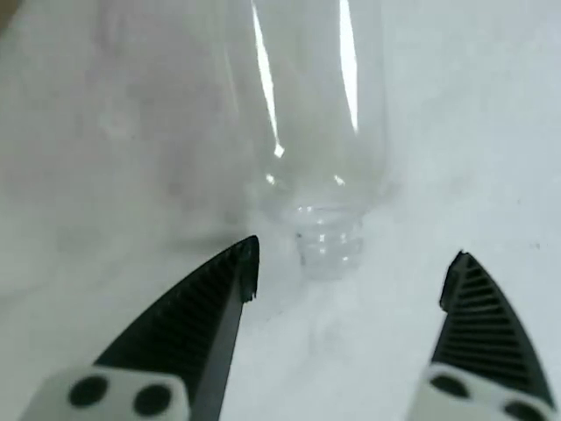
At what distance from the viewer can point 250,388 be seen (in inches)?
5.52

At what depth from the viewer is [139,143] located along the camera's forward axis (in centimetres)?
11.0

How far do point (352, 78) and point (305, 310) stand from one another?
0.265 feet

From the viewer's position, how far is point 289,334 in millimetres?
141

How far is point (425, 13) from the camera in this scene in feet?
0.42

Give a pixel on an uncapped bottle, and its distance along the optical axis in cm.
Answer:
(307, 114), 12.5 cm

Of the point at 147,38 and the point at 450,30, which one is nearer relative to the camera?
the point at 147,38

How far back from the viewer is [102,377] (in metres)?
0.07

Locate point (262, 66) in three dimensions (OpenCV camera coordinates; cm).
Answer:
(-0.8, -4.3, 11.7)

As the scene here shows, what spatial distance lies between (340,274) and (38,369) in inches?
3.90

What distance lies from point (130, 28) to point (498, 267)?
162 millimetres

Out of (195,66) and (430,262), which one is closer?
(195,66)

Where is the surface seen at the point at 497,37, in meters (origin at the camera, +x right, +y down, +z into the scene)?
(0.074, -0.062, 0.141)

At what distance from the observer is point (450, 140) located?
0.474 ft

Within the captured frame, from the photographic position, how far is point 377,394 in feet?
0.53

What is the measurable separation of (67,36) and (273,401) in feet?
0.43

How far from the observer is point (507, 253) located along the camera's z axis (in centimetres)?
16.7

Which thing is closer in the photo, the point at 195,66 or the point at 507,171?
the point at 195,66
